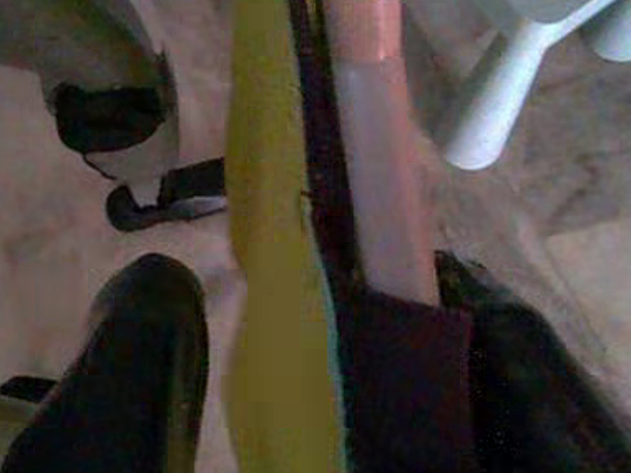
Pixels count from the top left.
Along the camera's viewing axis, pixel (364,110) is 7 cm out.
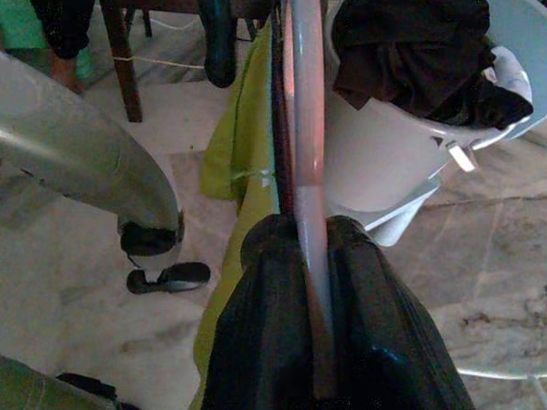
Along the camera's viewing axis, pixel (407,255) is 102 cm out.
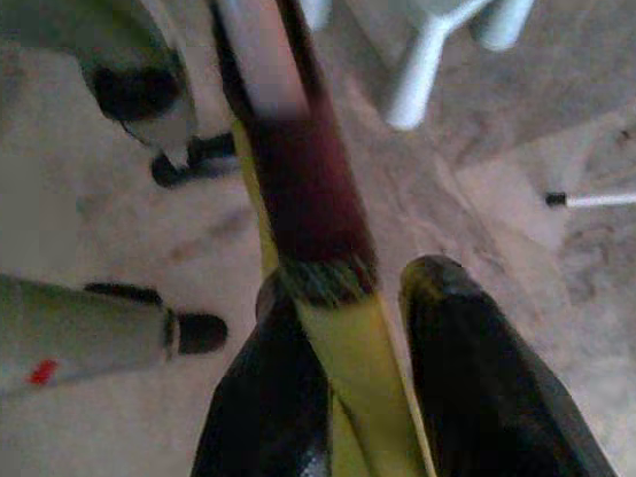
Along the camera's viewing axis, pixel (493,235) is 81 cm out.
